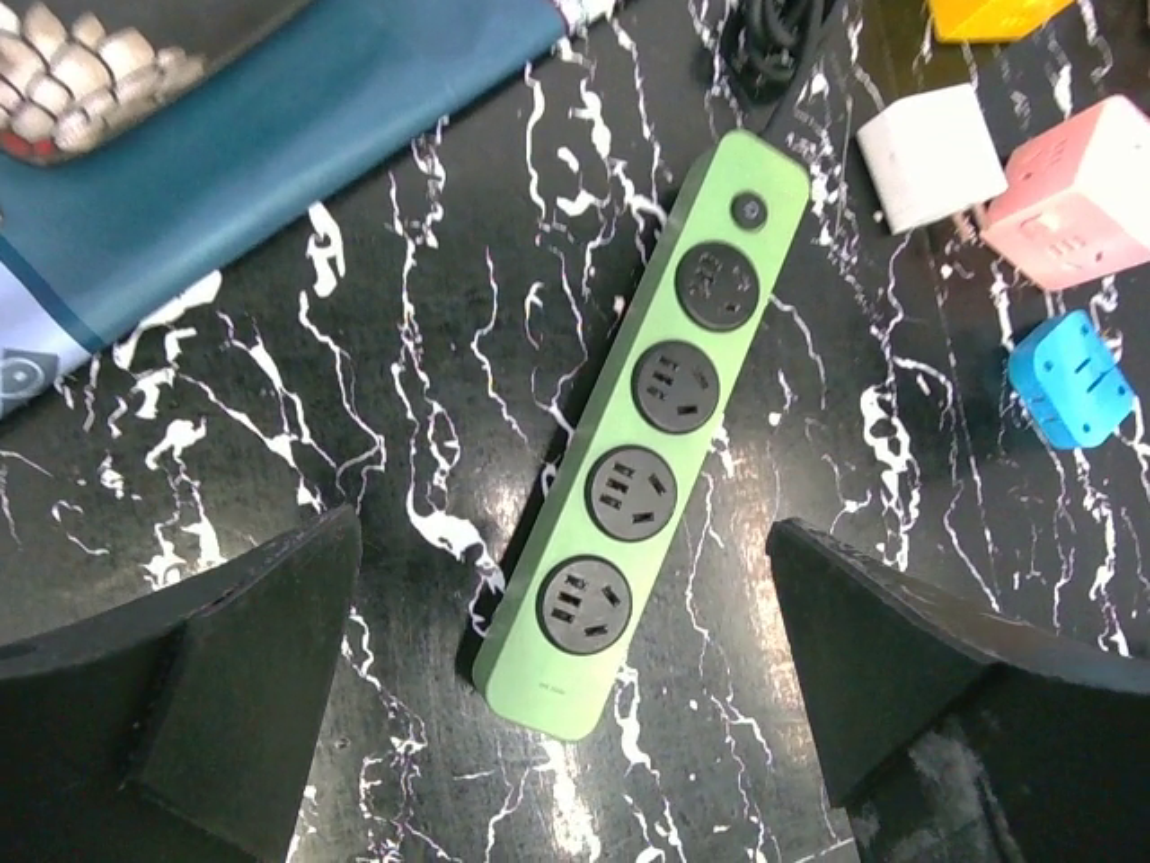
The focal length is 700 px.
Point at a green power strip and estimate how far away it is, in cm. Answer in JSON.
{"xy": [647, 441], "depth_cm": 26.8}
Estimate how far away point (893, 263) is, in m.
0.358
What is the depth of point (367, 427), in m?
0.271
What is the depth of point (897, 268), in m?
0.359
